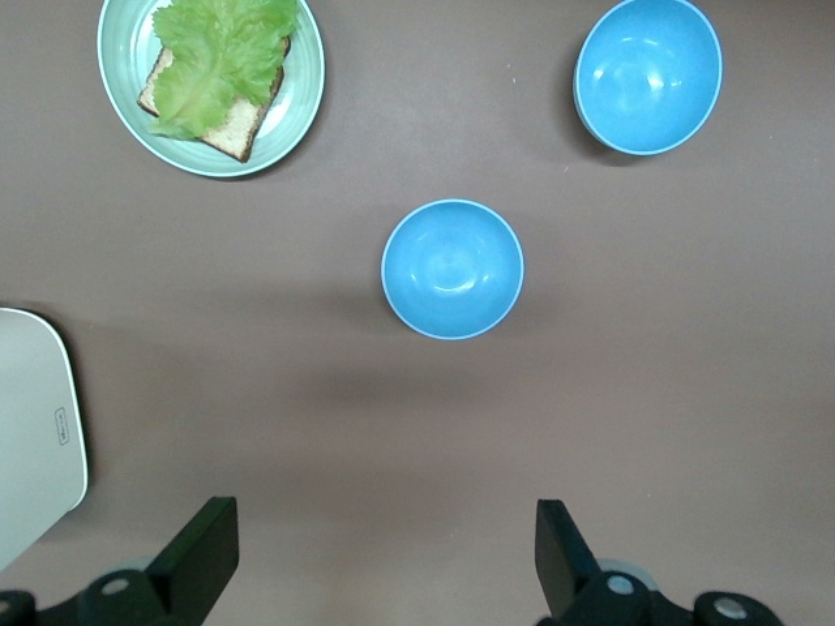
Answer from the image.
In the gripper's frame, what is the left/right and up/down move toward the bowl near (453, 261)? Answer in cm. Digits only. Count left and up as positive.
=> (-4.2, 8.9)
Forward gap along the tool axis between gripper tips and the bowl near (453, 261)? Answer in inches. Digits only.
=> 14.2
